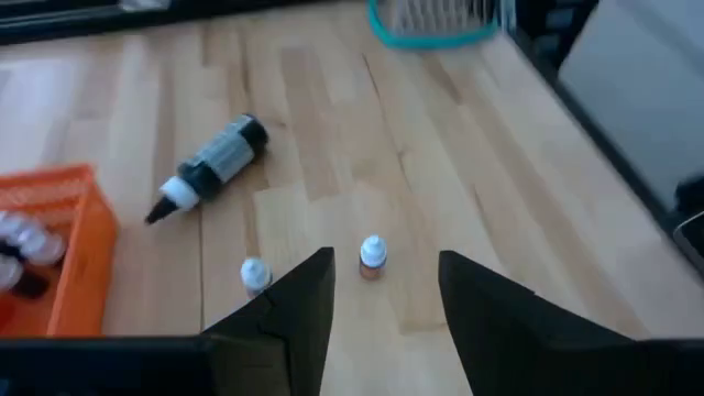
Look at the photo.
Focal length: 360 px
> With image x growing to the right, if the target is the cap @ (372, 253) and the gripper is at the small white-capped bottle @ (255, 273), is the error (target x minus gripper x) positive or negative? Format: JSON
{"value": "positive"}
> Measuring the gap starting at the small white-capped bottle @ (255, 273) and ending at the gripper, which direction would the ruler point, from the camera's view, left or right? Format: JSON
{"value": "right"}
> If this photo were rotated 90 degrees counterclockwise, would the orange basket @ (55, 194) end up nearer the top or bottom? Format: JSON
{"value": "bottom"}
